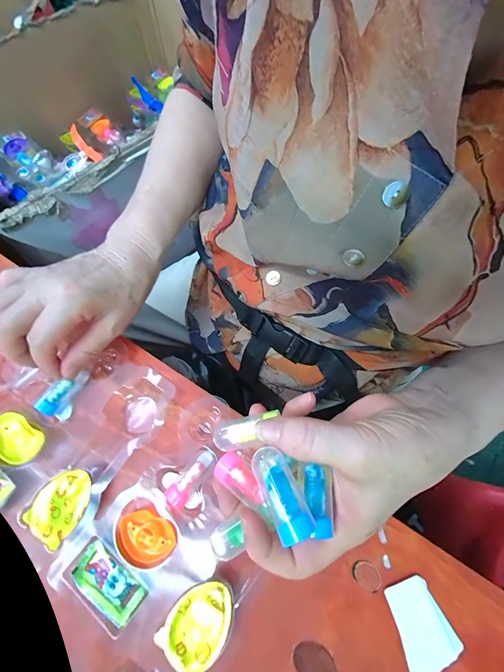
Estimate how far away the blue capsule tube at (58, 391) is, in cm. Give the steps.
Opposite edges: (85, 372), (44, 415)
Physical size ≈ 5.3 cm
Size in pixels = √((85 − 44)² + (415 − 372)²) = 59 px
Focal length ≈ 300 px
Distance = focal length × physical size ÷ size in pixels = 300 × 5.3 ÷ 59 = 26.9 cm
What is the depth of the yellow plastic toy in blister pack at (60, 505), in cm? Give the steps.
Opposite edges: (87, 471), (35, 537)
Physical size ≈ 6.5 cm
Size in pixels = √((87 − 35)² + (537 − 471)²) = 84 px
Distance = focal length × physical size ÷ size in pixels = 300 × 6.5 ÷ 84 = 23.2 cm
